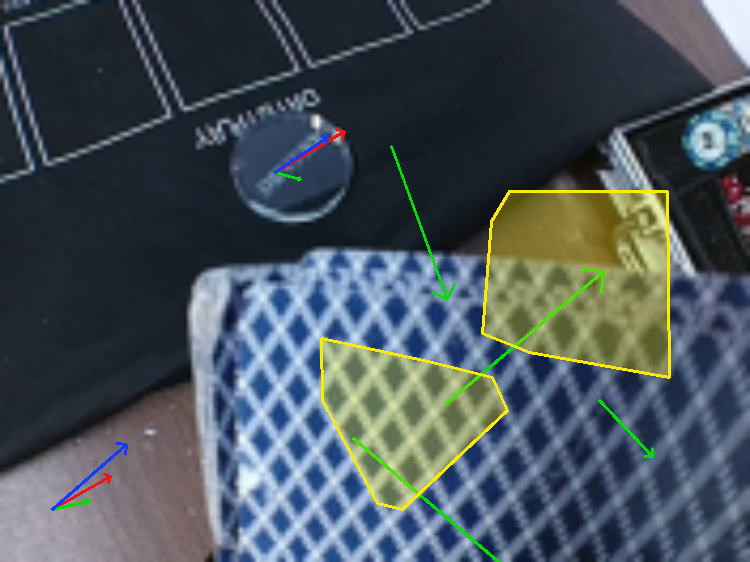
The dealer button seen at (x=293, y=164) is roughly 6.0 cm across.
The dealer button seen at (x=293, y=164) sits 29.0 cm from the camera.
